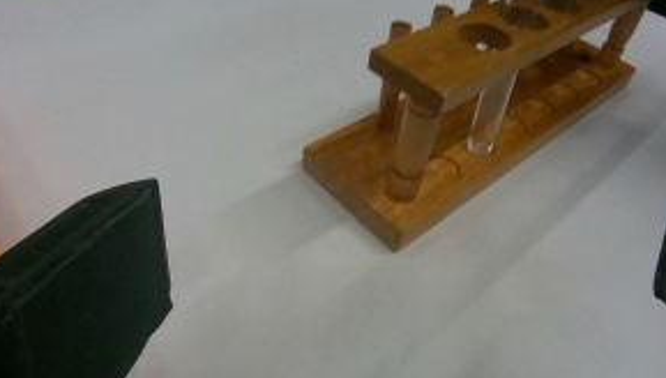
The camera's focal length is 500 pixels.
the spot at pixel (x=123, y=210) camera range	0.075 m.
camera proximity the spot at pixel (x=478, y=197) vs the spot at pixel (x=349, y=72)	The spot at pixel (x=478, y=197).
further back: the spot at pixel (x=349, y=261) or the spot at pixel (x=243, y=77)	The spot at pixel (x=243, y=77).
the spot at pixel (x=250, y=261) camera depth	0.213 m.
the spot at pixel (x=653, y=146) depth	0.296 m.
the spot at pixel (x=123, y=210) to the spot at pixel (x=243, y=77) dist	0.243 m.
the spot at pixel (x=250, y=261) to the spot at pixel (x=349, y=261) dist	0.042 m.
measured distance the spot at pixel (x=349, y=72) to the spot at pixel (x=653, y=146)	0.195 m.
